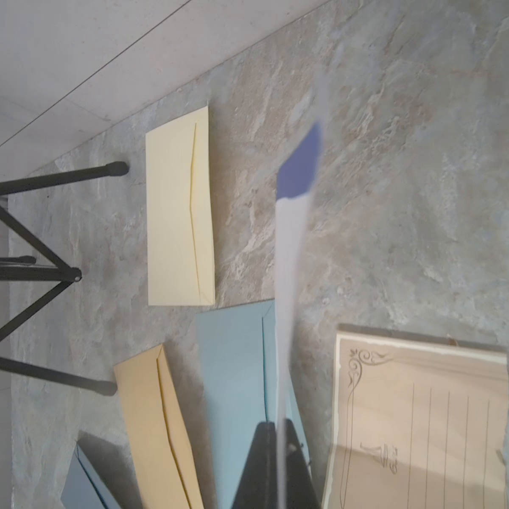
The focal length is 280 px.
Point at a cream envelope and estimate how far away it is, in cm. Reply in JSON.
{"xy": [179, 211], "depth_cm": 36.1}
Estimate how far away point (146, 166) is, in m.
0.40
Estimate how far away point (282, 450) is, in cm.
7.8
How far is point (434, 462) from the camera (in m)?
0.22
